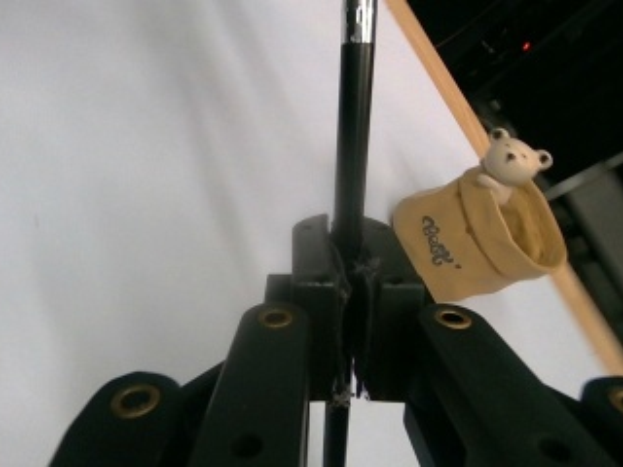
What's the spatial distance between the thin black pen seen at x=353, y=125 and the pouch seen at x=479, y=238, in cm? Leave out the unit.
18.5
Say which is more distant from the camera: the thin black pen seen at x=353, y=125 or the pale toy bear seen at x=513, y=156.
pale toy bear
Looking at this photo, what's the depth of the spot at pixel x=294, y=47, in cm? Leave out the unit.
32.9
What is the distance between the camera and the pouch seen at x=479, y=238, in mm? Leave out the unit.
244
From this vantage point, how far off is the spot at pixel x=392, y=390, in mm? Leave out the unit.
81
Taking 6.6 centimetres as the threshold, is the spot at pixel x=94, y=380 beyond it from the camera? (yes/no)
yes
